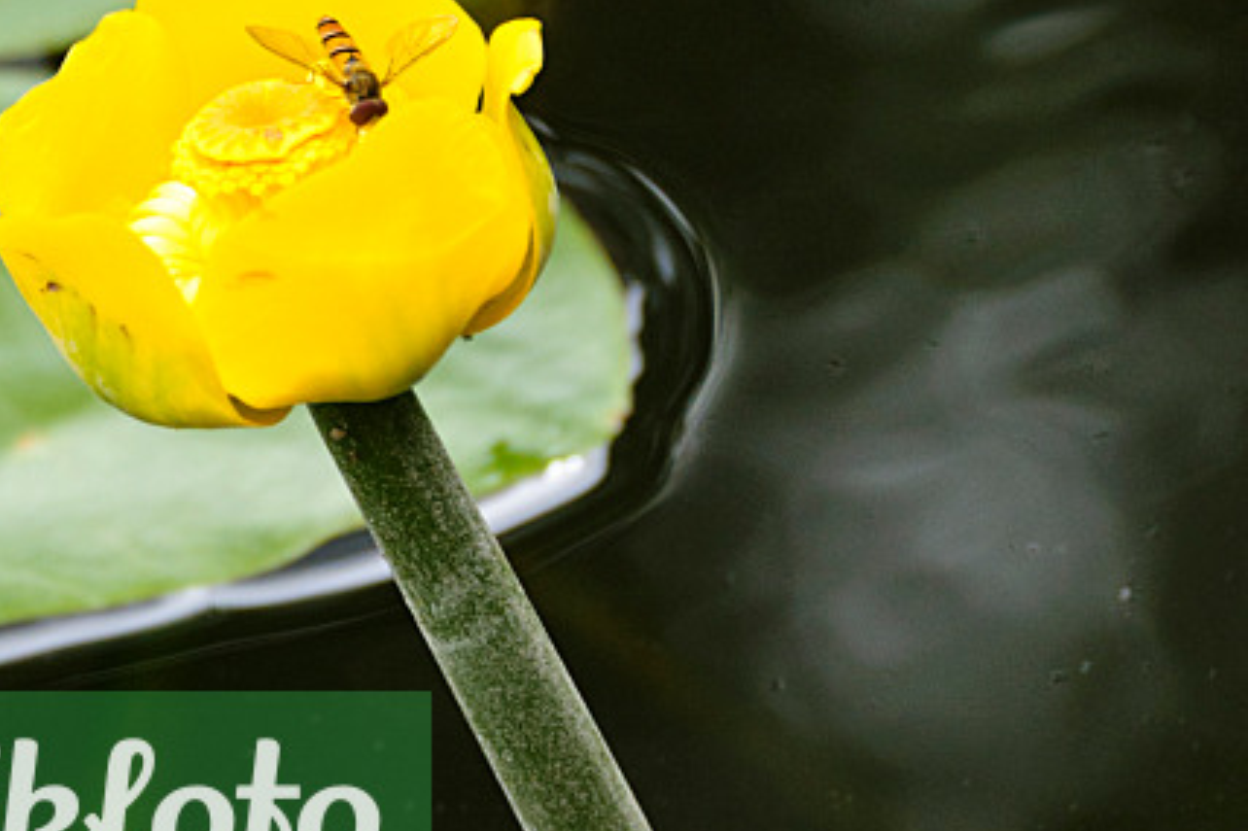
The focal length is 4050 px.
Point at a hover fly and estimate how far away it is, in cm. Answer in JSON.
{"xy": [354, 62], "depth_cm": 31.7}
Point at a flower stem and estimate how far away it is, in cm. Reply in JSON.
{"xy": [549, 756], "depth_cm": 34.5}
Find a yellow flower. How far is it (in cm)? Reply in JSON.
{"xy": [269, 185], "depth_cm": 31.1}
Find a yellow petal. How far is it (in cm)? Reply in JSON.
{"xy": [295, 7], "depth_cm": 32.5}
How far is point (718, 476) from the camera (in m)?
0.474
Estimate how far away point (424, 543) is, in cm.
33.2
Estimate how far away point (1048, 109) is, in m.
0.513
